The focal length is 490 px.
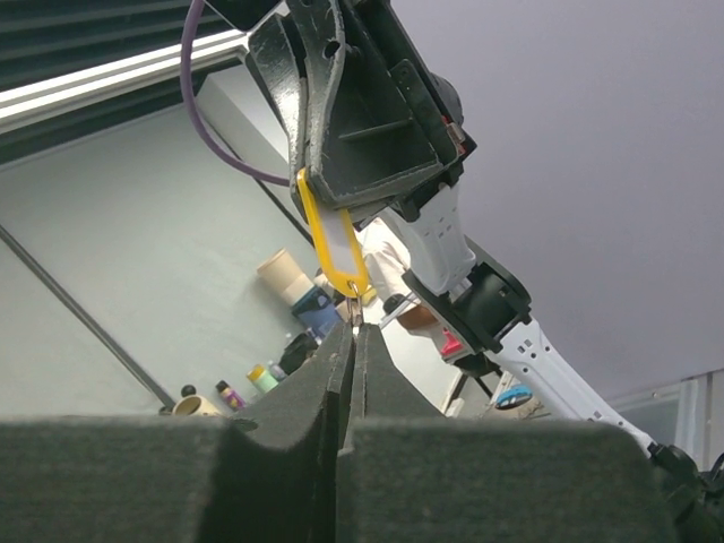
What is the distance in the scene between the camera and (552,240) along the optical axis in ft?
2.533

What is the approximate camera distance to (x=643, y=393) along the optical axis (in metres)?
0.826

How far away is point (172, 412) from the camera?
2501 mm

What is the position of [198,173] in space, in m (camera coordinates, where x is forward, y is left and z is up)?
(3.361, 1.109, 0.665)

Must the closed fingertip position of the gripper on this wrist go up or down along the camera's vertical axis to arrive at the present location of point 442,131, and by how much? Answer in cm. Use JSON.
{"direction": "up", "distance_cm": 8.1}

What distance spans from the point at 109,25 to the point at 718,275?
9.207 feet

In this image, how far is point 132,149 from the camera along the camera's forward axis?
3169 millimetres

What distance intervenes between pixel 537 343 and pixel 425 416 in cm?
50.2

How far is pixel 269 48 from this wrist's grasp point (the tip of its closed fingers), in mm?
151

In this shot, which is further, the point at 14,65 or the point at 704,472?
the point at 14,65

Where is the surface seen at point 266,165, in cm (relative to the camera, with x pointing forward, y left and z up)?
(358.8, 69.3, 76.9)

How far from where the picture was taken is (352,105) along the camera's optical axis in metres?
0.207

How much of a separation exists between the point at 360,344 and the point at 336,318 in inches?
121.86

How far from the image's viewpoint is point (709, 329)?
2.334 feet

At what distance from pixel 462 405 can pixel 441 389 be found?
20.2 centimetres

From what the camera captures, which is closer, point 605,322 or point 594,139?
point 594,139

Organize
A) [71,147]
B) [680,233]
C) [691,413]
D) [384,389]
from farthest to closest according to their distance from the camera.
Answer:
[71,147] → [691,413] → [680,233] → [384,389]

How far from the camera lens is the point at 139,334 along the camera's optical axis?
2.676 meters

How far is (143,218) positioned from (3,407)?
123.3 cm

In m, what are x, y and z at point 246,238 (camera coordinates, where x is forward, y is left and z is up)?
(3.331, 0.779, 0.225)

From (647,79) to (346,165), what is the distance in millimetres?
589

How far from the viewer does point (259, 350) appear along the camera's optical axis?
9.819ft

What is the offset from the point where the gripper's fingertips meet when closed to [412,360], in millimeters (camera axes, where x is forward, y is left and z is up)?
(3152, -342, -579)

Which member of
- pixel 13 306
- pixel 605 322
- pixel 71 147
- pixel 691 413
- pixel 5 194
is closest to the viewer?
pixel 691 413

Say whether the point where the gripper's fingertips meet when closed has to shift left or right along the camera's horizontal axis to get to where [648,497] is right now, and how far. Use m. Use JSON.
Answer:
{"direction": "right", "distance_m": 0.019}

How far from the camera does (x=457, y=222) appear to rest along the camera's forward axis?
0.463 meters
